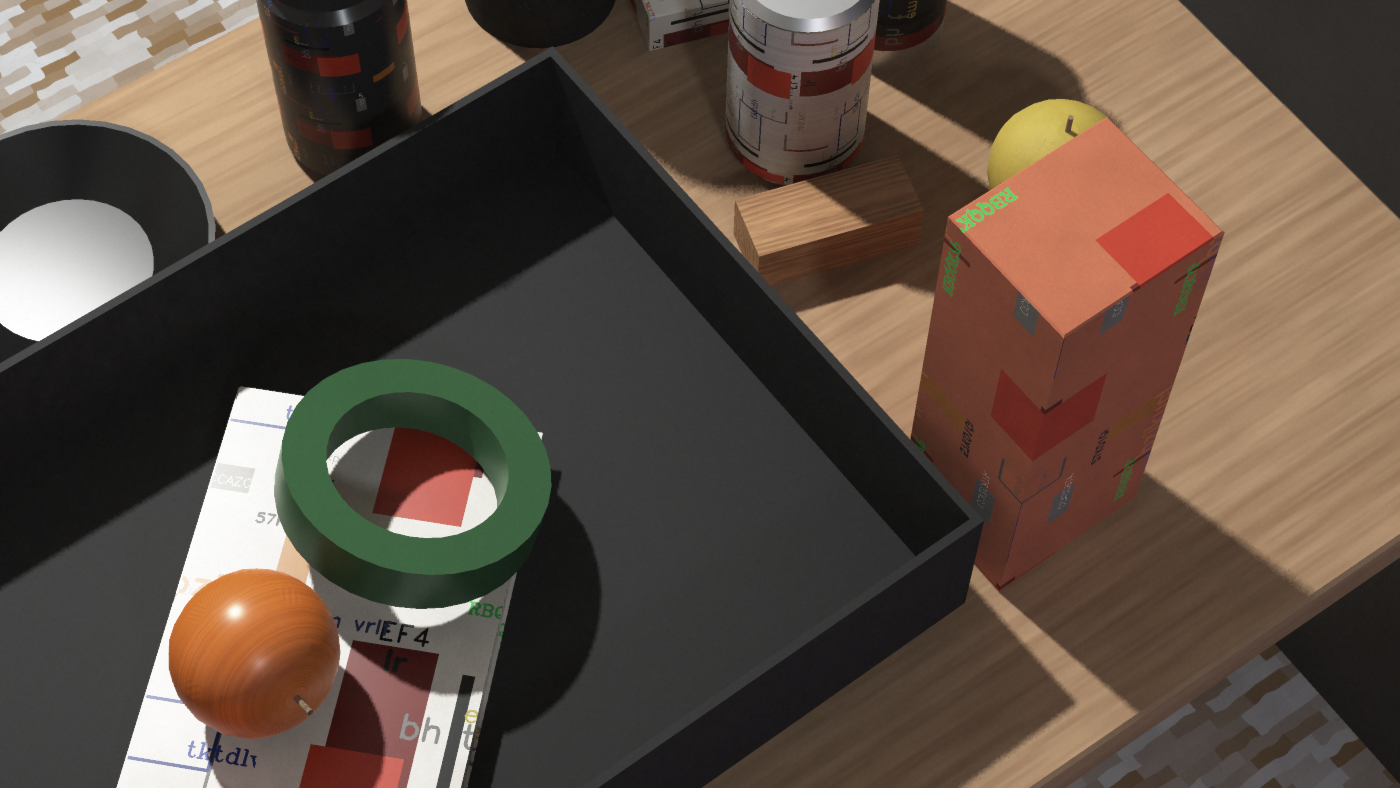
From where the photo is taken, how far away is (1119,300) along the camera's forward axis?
0.920m

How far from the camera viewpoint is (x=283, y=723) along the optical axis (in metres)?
0.997

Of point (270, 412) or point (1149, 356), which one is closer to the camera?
point (1149, 356)

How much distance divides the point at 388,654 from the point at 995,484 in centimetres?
25.9

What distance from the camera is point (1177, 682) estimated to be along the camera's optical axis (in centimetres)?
106.9

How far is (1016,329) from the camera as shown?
3.085 feet

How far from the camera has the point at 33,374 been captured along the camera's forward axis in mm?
1067

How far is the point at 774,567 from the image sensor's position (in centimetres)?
109.0

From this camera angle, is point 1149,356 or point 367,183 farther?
point 367,183

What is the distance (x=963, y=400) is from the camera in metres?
1.014

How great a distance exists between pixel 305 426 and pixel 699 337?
0.196m

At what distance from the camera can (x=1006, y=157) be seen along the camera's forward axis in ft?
3.764

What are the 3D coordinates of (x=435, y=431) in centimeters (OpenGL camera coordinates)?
(-11.4, -1.6, -109.1)

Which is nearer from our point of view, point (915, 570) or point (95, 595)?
point (915, 570)

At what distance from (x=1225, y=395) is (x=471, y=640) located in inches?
14.05

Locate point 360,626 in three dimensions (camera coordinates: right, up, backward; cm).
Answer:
(-14.1, -9.6, -105.4)

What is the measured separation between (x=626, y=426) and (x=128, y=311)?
0.724 ft
